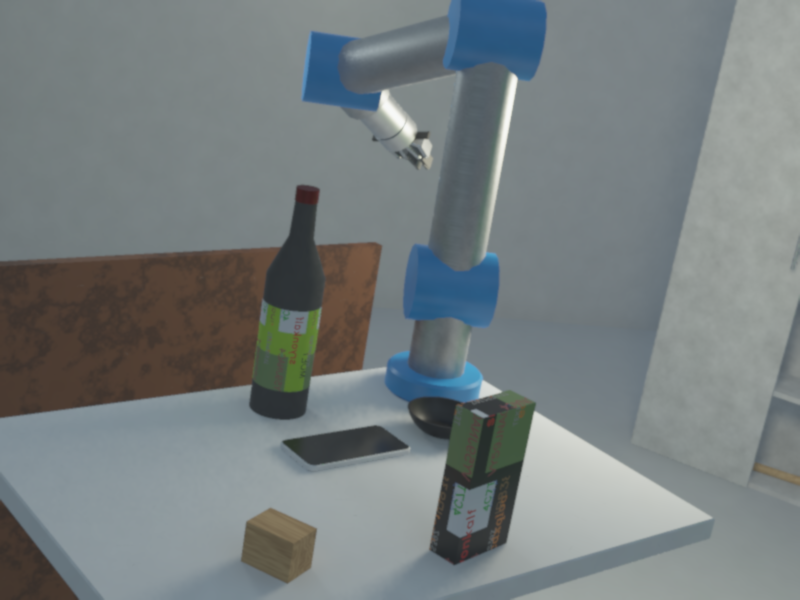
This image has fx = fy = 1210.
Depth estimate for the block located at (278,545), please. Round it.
4 feet from the camera.
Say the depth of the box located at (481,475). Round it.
Maybe 4 feet.
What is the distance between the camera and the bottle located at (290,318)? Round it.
5 feet from the camera.
